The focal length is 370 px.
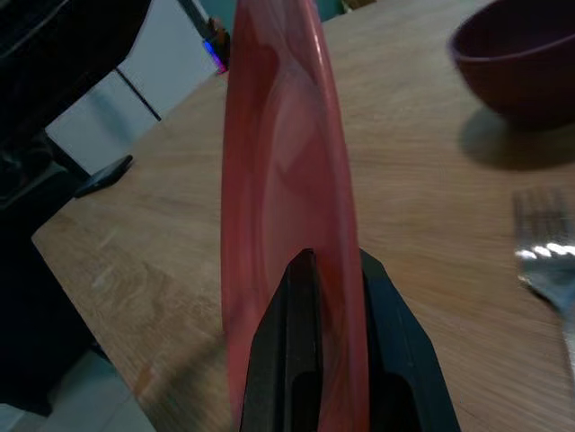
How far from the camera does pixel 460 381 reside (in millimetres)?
153

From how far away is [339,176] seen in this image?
0.208ft

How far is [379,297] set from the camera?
7.8 centimetres

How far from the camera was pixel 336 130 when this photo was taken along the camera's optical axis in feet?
0.21

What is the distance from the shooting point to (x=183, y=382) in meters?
0.24

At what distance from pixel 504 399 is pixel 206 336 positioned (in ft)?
0.60

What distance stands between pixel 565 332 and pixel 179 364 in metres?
0.22

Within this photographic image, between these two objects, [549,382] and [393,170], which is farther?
[393,170]

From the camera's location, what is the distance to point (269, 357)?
6.9 centimetres

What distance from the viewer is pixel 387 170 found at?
276mm

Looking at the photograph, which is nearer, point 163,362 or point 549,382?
point 549,382

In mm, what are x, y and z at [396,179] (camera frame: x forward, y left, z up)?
(264, -79, 22)

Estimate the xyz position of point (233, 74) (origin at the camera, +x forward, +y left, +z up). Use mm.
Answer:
(158, 24, 59)

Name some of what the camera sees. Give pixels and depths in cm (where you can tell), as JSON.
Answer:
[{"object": "fork", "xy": [544, 262], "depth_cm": 16.8}, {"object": "plate", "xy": [278, 181]}]

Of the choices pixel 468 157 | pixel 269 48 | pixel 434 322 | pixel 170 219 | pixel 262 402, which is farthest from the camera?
pixel 170 219

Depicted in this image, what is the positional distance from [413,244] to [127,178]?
21.67 inches

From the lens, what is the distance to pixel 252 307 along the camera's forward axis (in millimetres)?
177
